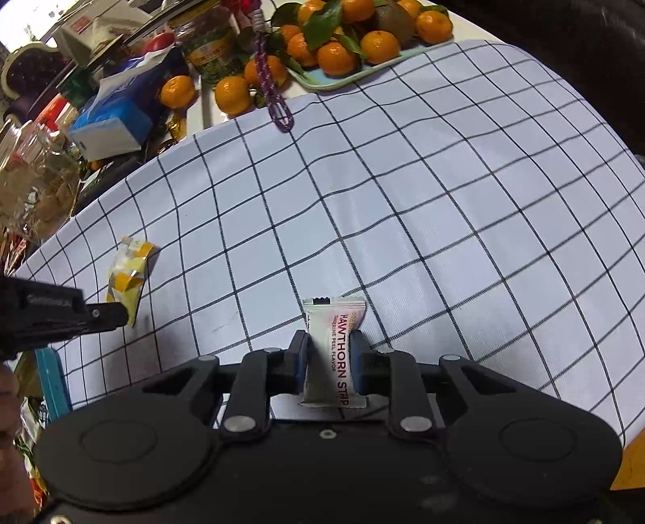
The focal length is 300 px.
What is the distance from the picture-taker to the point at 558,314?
0.146 m

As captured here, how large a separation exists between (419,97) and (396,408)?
26.1 cm

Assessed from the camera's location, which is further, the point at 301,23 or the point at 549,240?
the point at 301,23

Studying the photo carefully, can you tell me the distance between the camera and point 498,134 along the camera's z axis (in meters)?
0.202

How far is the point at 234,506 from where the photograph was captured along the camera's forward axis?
0.112 ft

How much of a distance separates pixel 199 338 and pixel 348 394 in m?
0.121

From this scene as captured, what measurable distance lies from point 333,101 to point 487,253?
7.52 inches

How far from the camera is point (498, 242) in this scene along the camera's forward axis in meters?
0.172

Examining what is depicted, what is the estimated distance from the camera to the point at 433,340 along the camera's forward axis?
16.2 cm

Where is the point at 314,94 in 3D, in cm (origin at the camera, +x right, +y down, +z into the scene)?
(-1.5, -16.6, 25.9)

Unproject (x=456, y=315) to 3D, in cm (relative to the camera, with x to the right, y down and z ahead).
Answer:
(7.3, 3.0, 16.4)

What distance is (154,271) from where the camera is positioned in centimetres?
23.0

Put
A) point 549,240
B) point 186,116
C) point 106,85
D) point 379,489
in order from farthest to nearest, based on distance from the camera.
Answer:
1. point 186,116
2. point 106,85
3. point 549,240
4. point 379,489

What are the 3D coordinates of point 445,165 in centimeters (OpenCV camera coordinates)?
(8.5, -7.3, 20.2)

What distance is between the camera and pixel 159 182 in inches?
9.71

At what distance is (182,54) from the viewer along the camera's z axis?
300mm

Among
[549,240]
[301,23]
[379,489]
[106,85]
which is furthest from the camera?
[301,23]

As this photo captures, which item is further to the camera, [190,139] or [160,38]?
[160,38]

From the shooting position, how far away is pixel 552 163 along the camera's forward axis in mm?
181

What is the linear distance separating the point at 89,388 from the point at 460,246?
34.7 centimetres

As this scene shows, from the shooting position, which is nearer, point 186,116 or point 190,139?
point 190,139

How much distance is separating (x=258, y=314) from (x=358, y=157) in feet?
0.450

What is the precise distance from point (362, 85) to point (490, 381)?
279 millimetres
